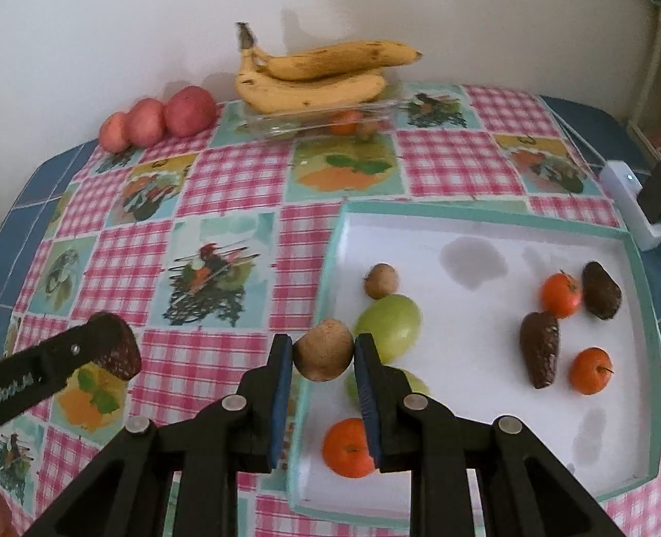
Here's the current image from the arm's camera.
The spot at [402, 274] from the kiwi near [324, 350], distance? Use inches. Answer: 5.8 inches.
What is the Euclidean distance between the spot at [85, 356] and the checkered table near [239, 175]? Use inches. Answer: 10.7 inches.
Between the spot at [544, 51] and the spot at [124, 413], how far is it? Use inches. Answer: 28.3 inches.
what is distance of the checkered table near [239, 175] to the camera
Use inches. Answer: 13.2 inches.
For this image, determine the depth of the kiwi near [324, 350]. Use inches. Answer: 4.7 inches.
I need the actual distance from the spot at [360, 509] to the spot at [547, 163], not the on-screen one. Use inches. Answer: 15.6 inches.
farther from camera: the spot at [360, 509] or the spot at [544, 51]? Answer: The spot at [544, 51].
